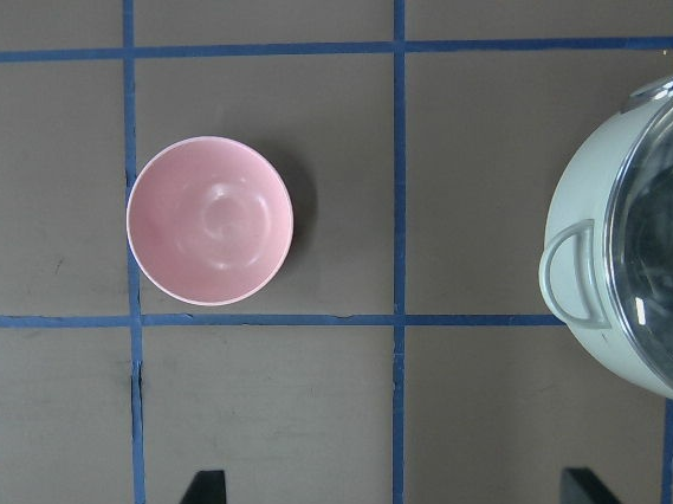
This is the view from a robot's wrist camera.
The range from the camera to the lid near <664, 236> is 44 cm.
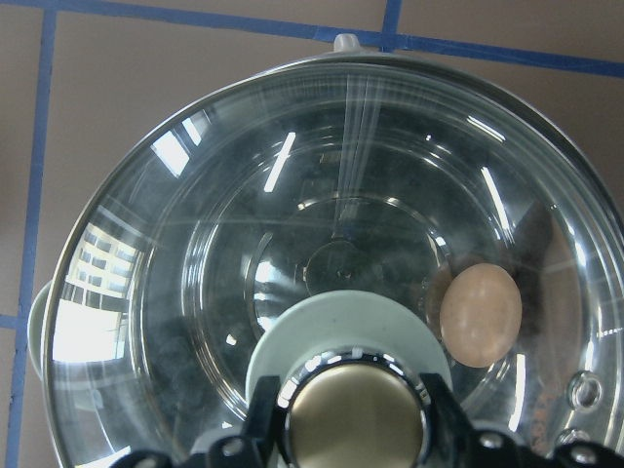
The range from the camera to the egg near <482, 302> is 24 cm.
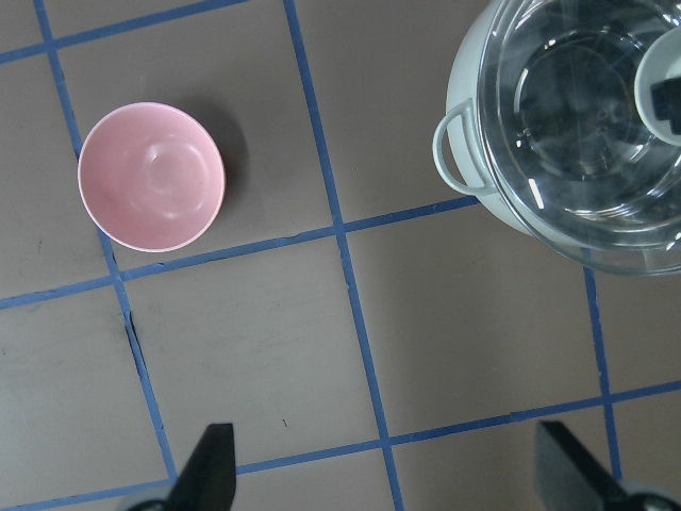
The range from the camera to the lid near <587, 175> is 45 cm.
